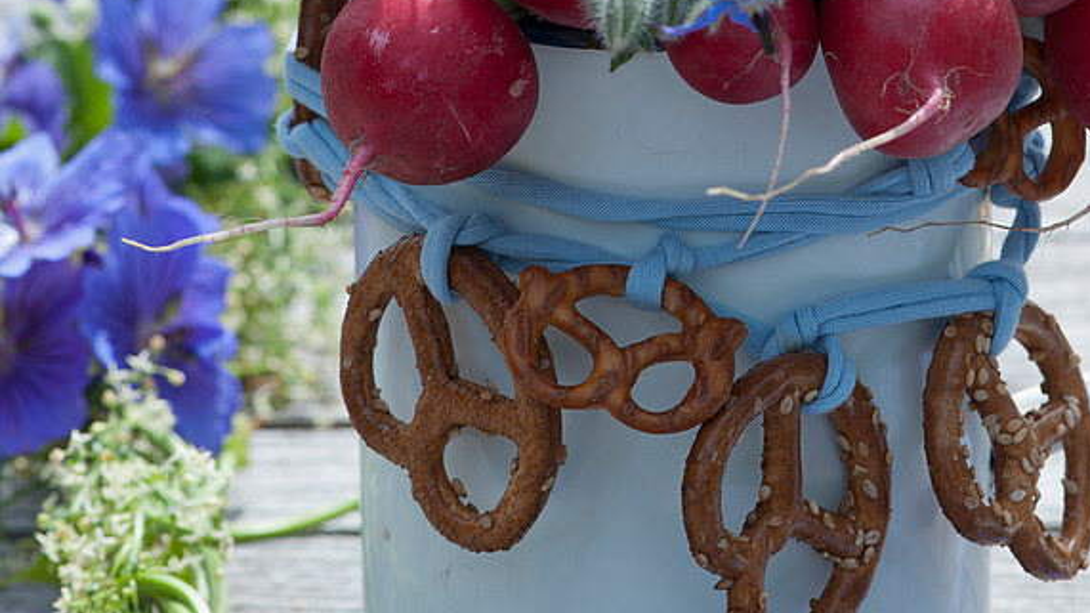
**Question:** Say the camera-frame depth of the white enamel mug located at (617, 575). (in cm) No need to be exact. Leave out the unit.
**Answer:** 53

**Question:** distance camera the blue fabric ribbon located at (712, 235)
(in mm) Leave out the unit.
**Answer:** 515

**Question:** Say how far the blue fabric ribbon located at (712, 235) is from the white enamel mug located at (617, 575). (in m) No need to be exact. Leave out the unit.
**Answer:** 0.06

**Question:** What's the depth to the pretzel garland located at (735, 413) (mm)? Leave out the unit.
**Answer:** 516

